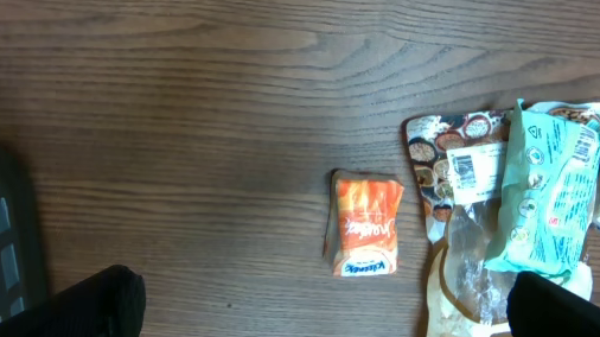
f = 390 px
Is the gripper more to the left than the orange packet is? True or false?
Answer:
true
Align with the teal snack bag at (x=556, y=139): left or right?
Answer:
right
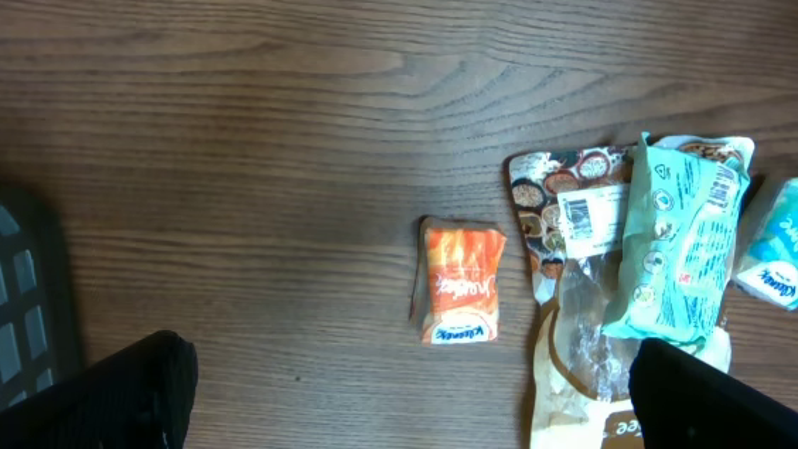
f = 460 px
Is the gripper more to the left than the orange packet is? True or false?
Answer:
true
Align with the teal snack bag at (x=692, y=180): left or right?
Answer:
right
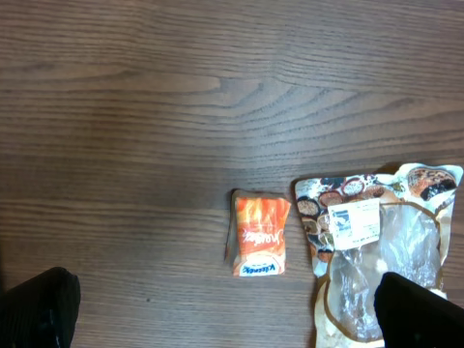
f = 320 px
Is the gripper more to the left than the barcode is? True or false?
Answer:
true
Align with the small orange packet: left or right?
Answer:
right
